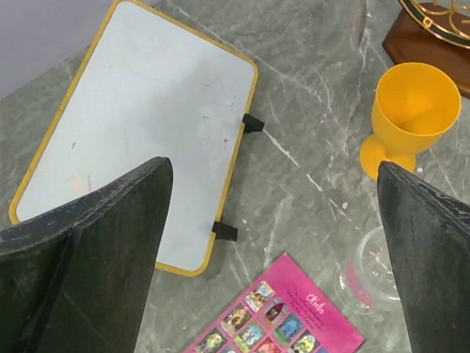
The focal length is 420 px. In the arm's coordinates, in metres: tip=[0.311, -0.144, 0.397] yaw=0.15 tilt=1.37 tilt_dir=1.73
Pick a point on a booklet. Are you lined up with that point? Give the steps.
Booklet: pixel (282, 325)
Where the gripper would land if lowered vertically: (293, 290)
Error right in the image ≈ -0.013 m
Error up in the image ≈ -0.038 m
Image right, in the arm's axes = (cos(yaw), sin(yaw)) = (cos(0.15), sin(0.15)) = (0.989, 0.149)
Image up, in the arm's axes = (-sin(yaw), cos(yaw)) = (-0.149, 0.989)
Move = error right * image right + error up * image up = -0.013 * (0.989, 0.149) + (-0.038) * (-0.149, 0.989) = (-0.007, -0.040) m
Target = tip + move = (0.311, -0.144) + (-0.007, -0.040) = (0.304, -0.184) m
Distance to move = sqrt((-0.007)^2 + (-0.040)^2) = 0.041 m
Lined up (within 0.02 m)? 0.041 >= 0.02, so no
